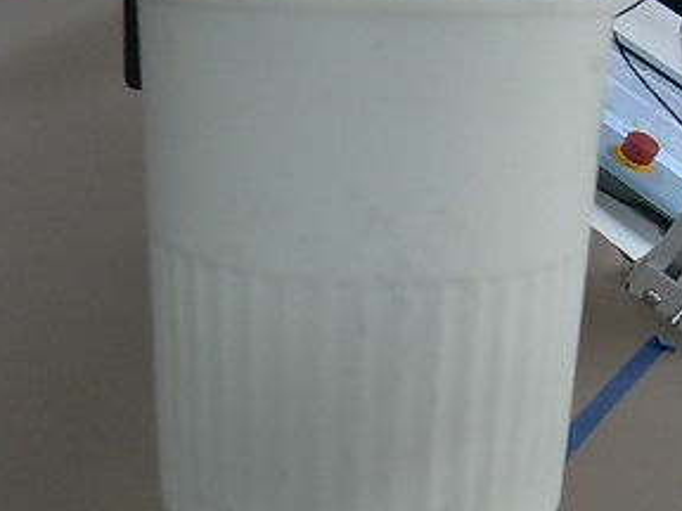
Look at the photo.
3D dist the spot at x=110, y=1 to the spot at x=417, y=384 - 0.49 meters
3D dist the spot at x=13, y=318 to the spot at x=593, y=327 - 0.30 meters
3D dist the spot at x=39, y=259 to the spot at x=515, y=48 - 0.33 meters
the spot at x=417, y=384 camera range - 0.20 meters
